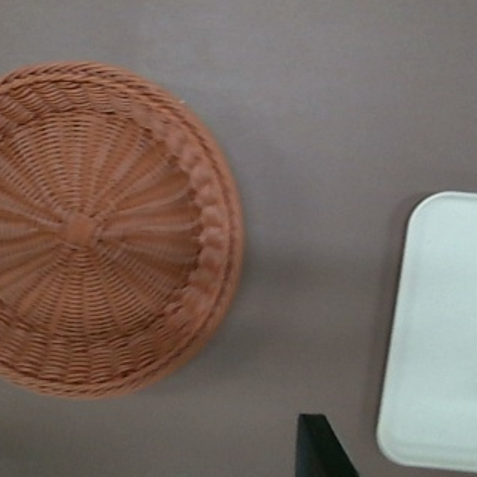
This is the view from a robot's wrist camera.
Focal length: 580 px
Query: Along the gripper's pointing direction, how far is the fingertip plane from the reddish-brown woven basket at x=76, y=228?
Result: about 15 inches
